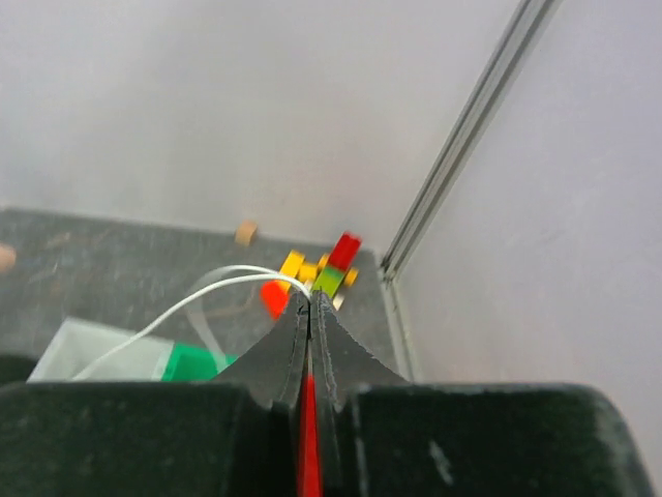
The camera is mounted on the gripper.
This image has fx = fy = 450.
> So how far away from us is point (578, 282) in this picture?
approximately 41.6 cm
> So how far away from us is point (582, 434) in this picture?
approximately 3.2 cm
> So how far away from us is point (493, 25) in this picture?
approximately 52.9 cm
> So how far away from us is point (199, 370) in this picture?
approximately 48.0 cm
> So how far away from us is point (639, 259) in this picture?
approximately 36.0 cm
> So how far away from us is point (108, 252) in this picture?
approximately 64.1 cm
